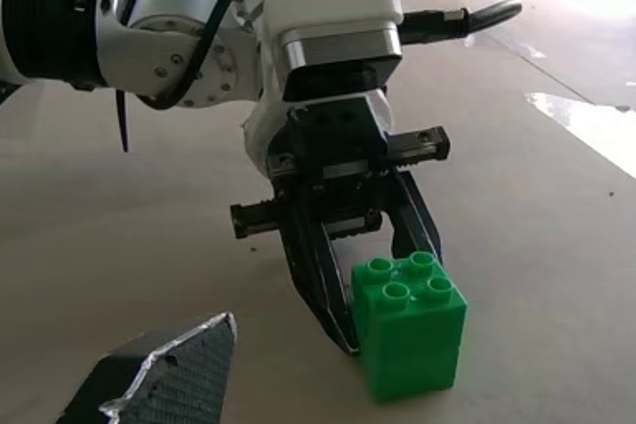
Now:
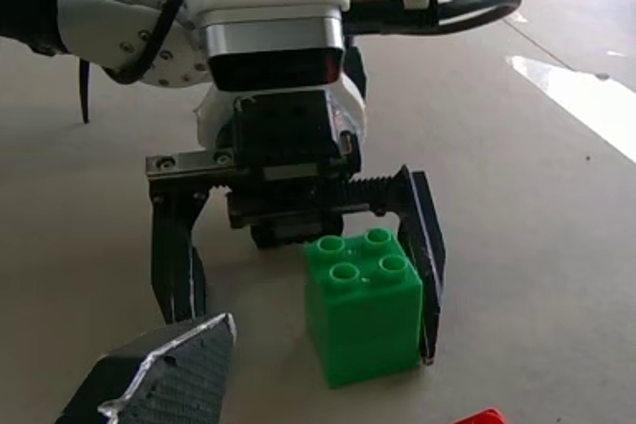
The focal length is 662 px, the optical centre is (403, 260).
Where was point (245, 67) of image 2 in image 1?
moved
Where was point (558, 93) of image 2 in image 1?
[580, 129]
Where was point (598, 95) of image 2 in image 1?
[620, 128]
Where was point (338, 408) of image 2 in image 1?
out of view
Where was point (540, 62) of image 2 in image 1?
[560, 97]
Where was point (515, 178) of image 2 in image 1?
[539, 218]
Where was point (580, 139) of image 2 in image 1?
[603, 175]
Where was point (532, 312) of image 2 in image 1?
[560, 357]
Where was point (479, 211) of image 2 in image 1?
[504, 254]
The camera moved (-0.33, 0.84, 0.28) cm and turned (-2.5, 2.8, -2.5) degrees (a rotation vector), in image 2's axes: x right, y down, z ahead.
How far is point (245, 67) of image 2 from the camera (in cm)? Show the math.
Same point in image 1: it moved, so can't triangulate
Depth ≈ 20.4 cm
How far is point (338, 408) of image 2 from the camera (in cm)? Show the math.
Same point in image 1: out of view, so can't triangulate
Depth ≈ 20.8 cm
